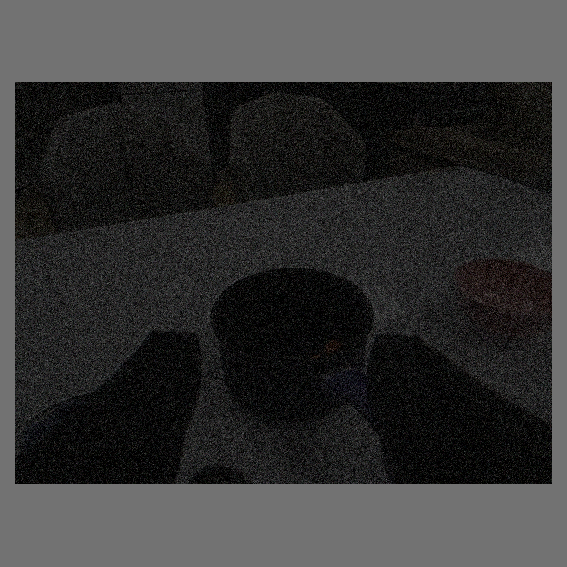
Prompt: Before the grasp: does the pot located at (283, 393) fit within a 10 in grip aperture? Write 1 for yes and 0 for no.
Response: 1

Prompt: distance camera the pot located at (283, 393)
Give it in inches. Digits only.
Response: 15.1

